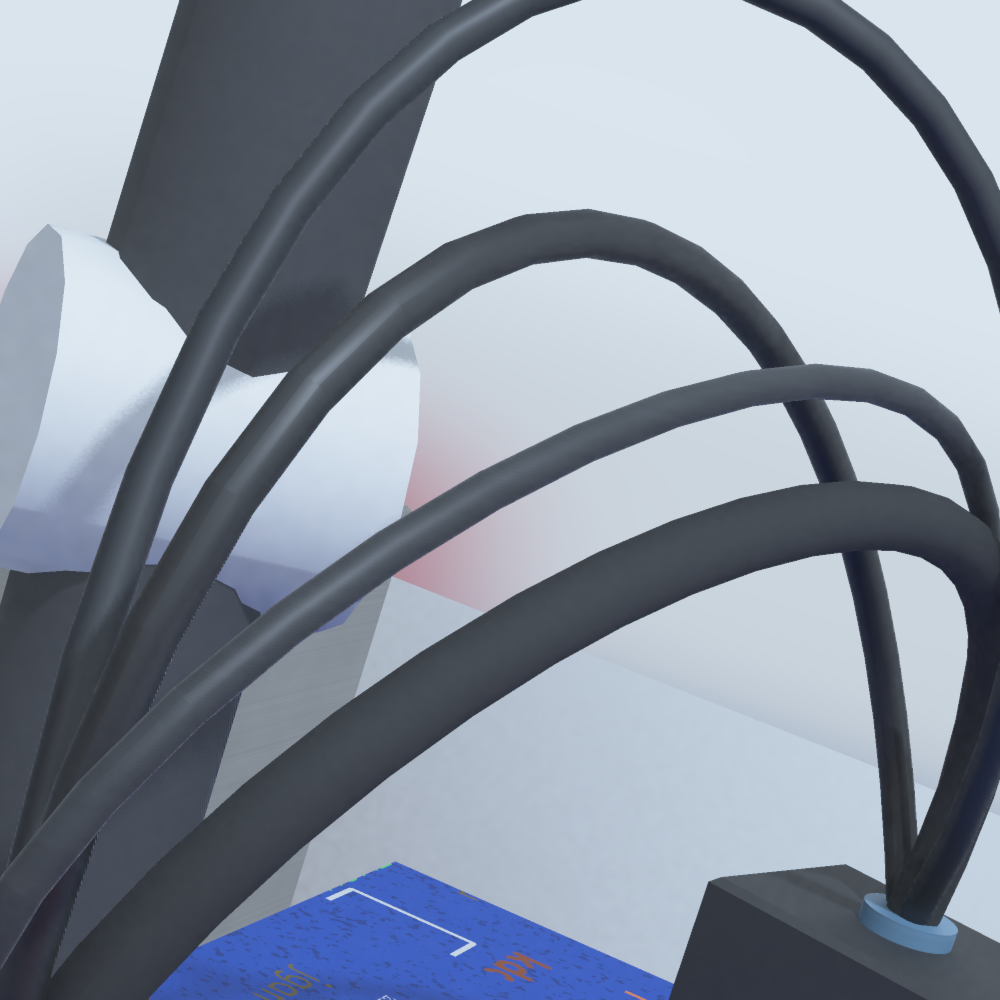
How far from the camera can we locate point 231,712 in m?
0.54

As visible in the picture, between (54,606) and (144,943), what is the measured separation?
0.16m

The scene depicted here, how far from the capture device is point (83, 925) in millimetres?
521

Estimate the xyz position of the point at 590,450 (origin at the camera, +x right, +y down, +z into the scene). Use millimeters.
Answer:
(14, -8, 379)

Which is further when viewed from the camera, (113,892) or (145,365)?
(113,892)

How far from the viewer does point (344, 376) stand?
1.200 ft

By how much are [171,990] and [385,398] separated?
279mm

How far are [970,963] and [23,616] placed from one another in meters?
0.25

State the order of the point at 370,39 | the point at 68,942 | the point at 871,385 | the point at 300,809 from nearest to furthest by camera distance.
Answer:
the point at 300,809, the point at 871,385, the point at 370,39, the point at 68,942

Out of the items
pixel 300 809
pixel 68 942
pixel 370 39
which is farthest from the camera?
pixel 68 942

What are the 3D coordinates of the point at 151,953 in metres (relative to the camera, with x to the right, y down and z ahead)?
(-0.053, 0.069, 0.367)

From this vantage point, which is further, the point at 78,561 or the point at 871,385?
the point at 78,561

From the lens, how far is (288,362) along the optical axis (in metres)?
0.51

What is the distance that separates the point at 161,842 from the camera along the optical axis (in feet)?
1.73

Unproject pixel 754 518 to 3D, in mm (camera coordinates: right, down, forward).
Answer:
(46, 3, 438)

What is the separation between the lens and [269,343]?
1.641 ft

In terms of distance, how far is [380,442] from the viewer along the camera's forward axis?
0.51 meters

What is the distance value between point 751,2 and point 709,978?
0.26 meters

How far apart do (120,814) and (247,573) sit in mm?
59

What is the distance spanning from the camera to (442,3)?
496 millimetres

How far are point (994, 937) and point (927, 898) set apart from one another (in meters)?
3.35

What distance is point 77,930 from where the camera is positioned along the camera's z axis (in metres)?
0.52
